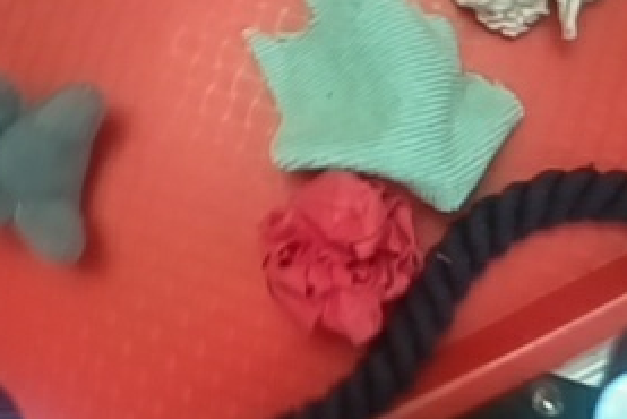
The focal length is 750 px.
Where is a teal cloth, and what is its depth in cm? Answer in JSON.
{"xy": [376, 96], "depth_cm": 22.5}
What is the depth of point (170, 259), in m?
0.26
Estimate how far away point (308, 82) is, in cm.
24.6
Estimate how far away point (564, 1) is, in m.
0.23
